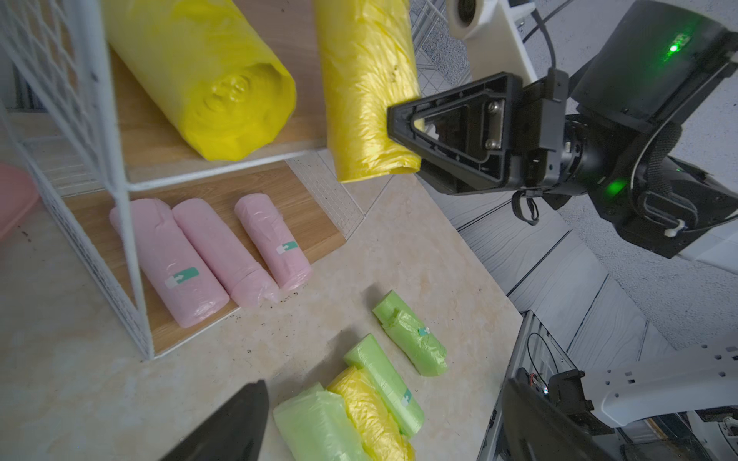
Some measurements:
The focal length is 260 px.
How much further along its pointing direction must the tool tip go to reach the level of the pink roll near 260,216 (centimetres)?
It's 25.8cm.
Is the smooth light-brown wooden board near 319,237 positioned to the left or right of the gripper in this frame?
Left.
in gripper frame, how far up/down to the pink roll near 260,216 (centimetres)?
The up/down move of the end effector in its own frame that lines it up with the pink roll near 260,216 is 3.6cm down.
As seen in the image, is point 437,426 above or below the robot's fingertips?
In the image, point 437,426 is below the robot's fingertips.
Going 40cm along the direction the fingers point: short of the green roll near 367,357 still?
no
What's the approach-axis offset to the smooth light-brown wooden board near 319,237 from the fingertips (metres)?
0.328m ahead.
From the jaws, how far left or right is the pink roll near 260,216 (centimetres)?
Looks like 15.6cm to the left.
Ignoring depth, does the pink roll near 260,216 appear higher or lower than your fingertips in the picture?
The pink roll near 260,216 is higher in the picture.
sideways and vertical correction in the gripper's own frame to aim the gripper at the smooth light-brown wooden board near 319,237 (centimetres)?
The sideways and vertical offset from the gripper's axis to the smooth light-brown wooden board near 319,237 is 9.8cm to the left and 9.8cm down.
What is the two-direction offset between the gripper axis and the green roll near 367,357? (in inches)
To line the gripper up with the green roll near 367,357 in its own frame, it should move 0.5in to the left and 7.6in down.
